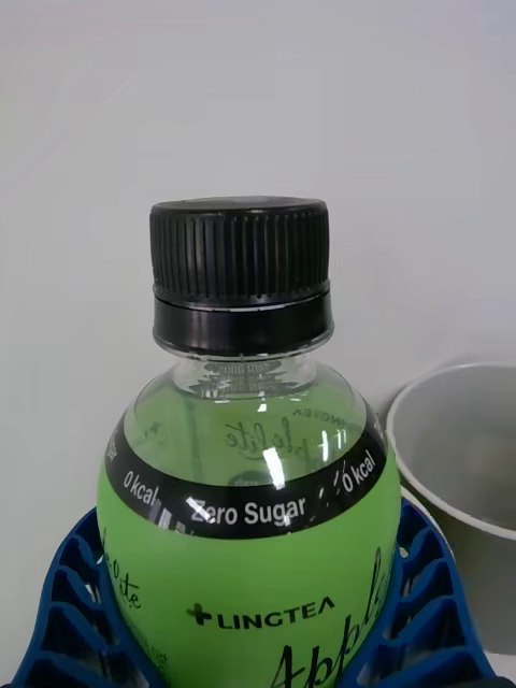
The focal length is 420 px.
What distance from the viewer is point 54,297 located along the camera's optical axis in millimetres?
271

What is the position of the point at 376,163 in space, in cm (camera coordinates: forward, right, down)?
(32.8, 9.4, -14.2)

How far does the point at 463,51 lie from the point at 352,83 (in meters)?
0.101

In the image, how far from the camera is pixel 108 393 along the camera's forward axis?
0.292 metres

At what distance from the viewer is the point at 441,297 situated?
40.0cm

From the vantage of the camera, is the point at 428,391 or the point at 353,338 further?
the point at 428,391

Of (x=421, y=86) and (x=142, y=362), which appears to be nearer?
(x=142, y=362)

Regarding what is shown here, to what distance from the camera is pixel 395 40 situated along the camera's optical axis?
0.303m

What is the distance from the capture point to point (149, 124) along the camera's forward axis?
10.47 inches

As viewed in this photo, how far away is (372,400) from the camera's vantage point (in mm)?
423

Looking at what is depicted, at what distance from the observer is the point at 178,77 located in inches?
10.41

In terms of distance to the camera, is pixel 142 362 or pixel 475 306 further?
pixel 475 306

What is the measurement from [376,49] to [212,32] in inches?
4.78

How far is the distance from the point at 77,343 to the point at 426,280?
0.975 feet

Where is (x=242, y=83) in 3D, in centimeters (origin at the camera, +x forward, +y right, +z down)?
(27.8, -0.9, -17.5)

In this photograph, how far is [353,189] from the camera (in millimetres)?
327

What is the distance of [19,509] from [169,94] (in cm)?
29.8
